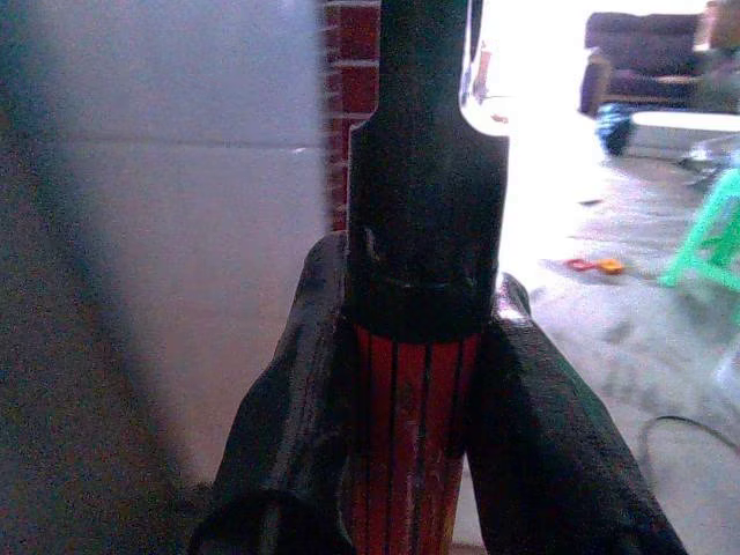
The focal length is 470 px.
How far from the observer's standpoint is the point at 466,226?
6.3 cm

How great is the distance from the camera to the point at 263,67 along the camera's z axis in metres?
0.440

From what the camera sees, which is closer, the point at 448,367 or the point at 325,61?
the point at 448,367

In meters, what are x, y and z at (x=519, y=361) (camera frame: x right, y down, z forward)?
(0.021, 0.012, 0.067)

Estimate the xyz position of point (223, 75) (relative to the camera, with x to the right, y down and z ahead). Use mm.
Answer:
(-143, -193, 449)

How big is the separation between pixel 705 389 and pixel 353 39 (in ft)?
4.158

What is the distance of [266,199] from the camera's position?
1.693 ft

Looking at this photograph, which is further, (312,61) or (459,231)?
(312,61)

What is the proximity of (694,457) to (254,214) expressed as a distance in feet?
3.530

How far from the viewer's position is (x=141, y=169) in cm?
51.5

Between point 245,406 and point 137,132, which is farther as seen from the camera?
point 137,132

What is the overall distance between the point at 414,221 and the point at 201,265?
559 millimetres

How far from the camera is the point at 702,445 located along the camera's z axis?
41.58 inches

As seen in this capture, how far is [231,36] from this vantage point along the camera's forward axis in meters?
0.429

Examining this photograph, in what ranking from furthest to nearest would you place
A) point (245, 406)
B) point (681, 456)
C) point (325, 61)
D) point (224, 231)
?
point (681, 456), point (224, 231), point (325, 61), point (245, 406)

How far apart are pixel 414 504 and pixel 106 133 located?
1.770 feet

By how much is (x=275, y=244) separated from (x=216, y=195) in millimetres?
83

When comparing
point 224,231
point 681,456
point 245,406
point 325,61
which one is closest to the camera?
point 245,406

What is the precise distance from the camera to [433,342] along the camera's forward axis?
6.7cm

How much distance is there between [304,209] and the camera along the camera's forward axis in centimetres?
51.5

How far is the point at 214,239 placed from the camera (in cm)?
55.4

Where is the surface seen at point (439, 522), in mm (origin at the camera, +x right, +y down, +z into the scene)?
(13, 47, 91)

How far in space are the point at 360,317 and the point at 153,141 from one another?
50.8 centimetres
